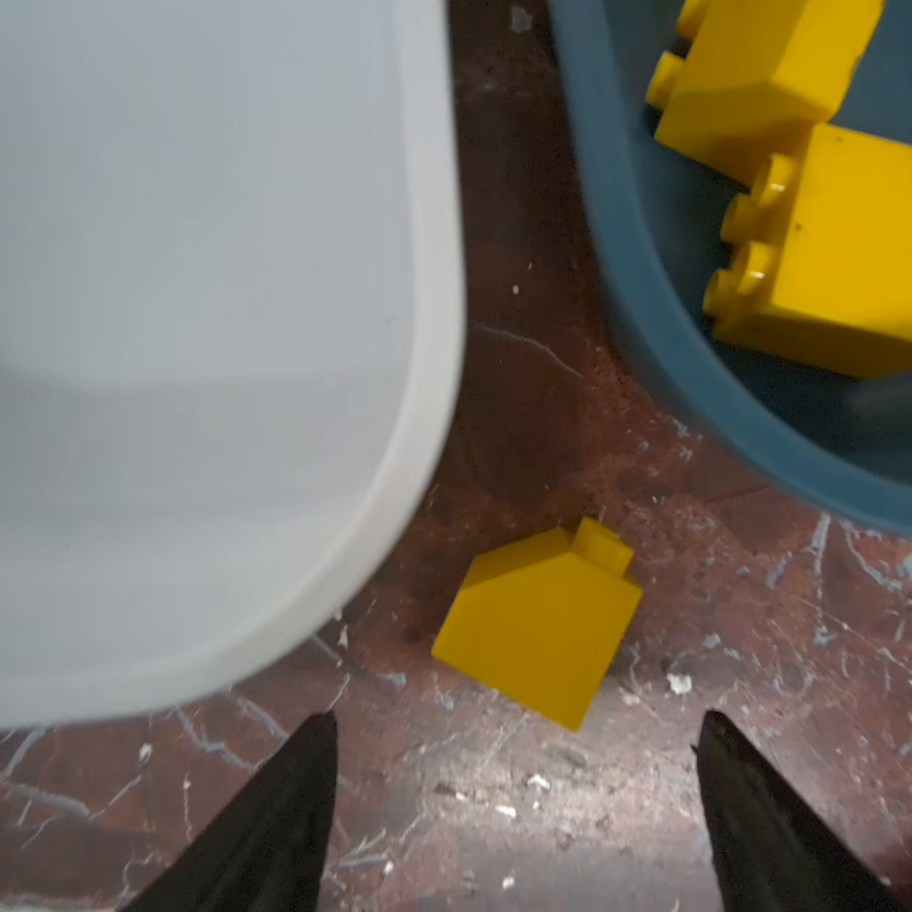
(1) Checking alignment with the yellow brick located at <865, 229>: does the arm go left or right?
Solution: I'm going with right.
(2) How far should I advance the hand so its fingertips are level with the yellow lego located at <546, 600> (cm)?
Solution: 1.6 cm or so.
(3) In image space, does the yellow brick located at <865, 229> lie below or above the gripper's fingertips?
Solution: In the camera image, the yellow brick located at <865, 229> is above the gripper's fingertips.
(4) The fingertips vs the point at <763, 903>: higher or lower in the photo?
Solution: In the photo, the fingertips appear higher than the point at <763, 903>.
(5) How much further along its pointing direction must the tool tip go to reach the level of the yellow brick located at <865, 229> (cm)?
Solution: That'd be 3.7 cm.
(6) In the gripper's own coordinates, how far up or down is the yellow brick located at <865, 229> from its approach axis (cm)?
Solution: Move 8.0 cm up.
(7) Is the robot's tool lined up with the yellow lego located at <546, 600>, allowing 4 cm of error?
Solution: yes
